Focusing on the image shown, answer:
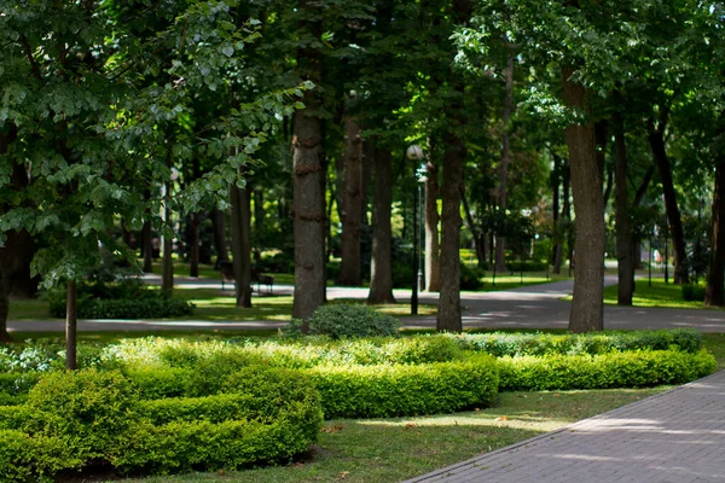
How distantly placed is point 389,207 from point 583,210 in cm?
1322

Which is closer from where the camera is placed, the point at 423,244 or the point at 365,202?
the point at 365,202

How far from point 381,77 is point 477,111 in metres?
2.17

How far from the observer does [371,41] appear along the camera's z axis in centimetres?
2103

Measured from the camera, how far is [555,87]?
22.1m

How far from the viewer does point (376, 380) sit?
37.8ft

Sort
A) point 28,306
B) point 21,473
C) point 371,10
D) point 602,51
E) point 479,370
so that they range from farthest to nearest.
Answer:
point 28,306
point 371,10
point 602,51
point 479,370
point 21,473

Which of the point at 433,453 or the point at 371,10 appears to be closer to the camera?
the point at 433,453

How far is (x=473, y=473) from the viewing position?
8.33m

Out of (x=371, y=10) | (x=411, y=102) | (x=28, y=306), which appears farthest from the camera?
(x=28, y=306)

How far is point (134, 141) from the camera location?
28.5 feet

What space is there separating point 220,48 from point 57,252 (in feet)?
8.21

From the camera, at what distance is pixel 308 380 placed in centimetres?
898

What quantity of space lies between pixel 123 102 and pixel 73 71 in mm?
1042

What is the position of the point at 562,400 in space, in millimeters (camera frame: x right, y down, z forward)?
(2652, 2107, 12734)

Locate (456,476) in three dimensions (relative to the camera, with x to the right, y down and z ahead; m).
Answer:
(0.80, 2.01, 8.23)

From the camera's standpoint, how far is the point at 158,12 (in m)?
10.3

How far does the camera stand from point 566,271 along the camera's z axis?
2511 inches

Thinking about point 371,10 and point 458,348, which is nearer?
point 458,348

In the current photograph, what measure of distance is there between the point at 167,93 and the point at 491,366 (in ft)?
19.5

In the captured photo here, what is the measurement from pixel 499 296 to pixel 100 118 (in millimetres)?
28623

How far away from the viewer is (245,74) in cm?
1877

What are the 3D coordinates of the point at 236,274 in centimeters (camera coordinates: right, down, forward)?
(-392, 103, 2980)
